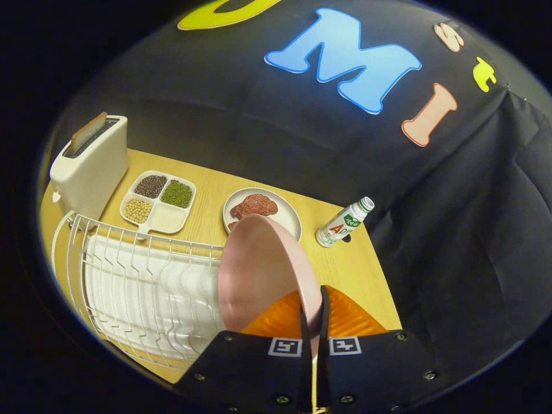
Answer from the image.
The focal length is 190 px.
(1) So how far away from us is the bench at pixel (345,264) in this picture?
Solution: It's 49.1 cm away.
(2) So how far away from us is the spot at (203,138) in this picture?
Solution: It's 47.3 cm away.
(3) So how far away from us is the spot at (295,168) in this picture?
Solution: It's 57.9 cm away.
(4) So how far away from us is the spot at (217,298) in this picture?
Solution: It's 28.4 cm away.
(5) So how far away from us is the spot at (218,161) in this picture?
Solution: It's 53.8 cm away.
